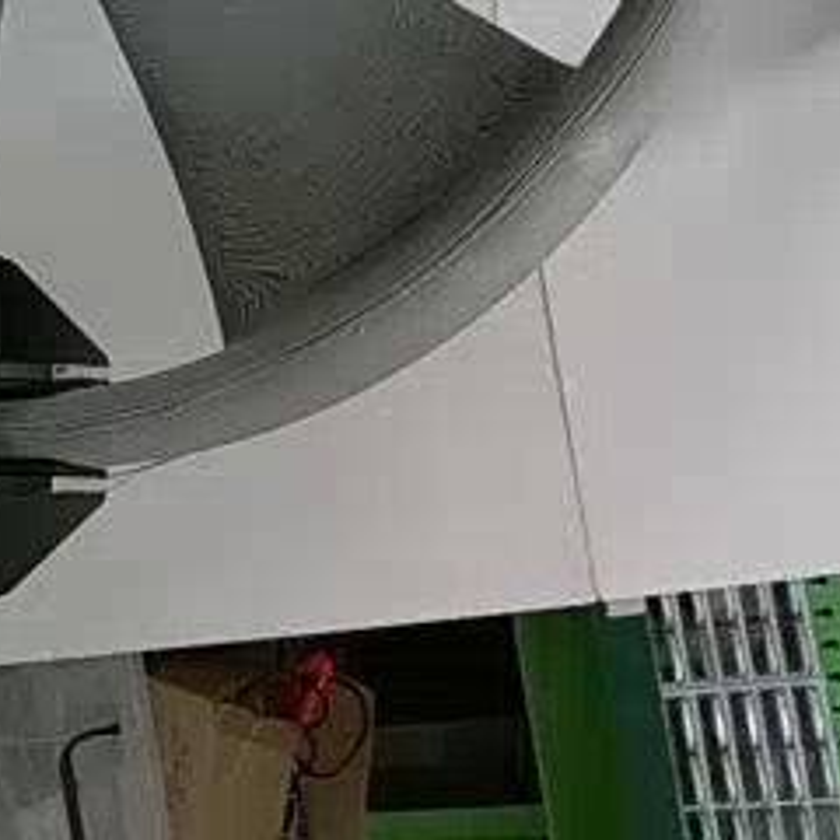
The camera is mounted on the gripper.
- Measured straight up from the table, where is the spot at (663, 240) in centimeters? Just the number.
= 0.0
